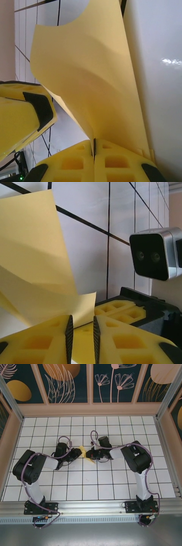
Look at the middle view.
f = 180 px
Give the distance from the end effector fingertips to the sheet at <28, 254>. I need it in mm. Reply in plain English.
Around 54 millimeters to the sheet at <28, 254>.
